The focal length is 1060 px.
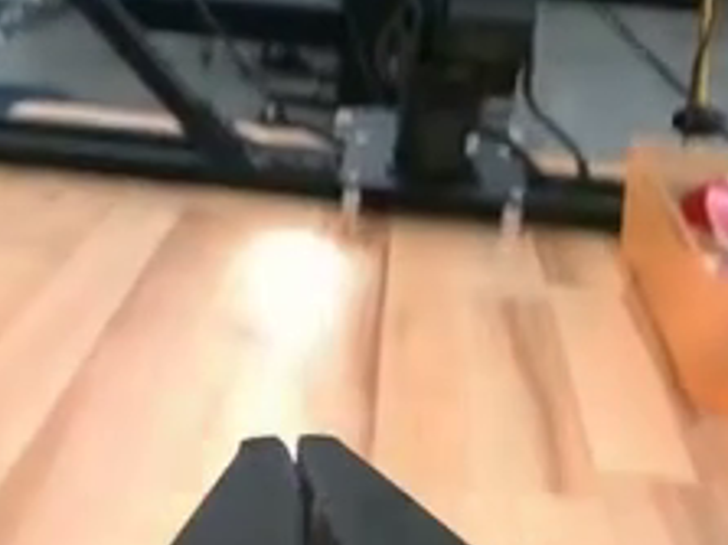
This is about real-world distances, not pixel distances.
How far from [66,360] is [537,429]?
0.716 feet

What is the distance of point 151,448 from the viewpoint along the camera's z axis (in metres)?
0.43

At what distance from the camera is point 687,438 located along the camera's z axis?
0.50 m

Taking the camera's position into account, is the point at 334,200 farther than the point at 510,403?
Yes

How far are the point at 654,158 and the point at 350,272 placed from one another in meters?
0.22

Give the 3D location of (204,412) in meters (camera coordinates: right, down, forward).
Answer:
(-0.071, 0.062, 0.461)

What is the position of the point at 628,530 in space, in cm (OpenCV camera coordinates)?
(9.9, 9.9, 42.1)

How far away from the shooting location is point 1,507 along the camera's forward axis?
37.7cm

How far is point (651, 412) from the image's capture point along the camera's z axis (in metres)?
0.52

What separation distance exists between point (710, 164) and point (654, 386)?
23.0 centimetres

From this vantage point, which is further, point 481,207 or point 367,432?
point 481,207

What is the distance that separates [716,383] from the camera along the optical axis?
1.712ft

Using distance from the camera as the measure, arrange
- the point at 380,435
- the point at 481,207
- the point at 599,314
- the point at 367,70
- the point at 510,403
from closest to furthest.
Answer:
the point at 380,435 → the point at 510,403 → the point at 599,314 → the point at 481,207 → the point at 367,70

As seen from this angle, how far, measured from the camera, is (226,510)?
3.35 inches

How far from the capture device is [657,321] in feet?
1.97

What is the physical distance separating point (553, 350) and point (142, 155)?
0.34 meters

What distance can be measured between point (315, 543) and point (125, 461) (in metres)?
0.35

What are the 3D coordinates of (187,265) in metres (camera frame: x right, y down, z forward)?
(-0.105, -0.004, 0.616)

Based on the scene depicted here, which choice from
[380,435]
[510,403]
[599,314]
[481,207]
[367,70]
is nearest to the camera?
[380,435]

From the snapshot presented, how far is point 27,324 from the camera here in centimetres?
51.8

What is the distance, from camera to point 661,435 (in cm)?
49.7

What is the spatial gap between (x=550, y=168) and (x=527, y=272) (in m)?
0.17
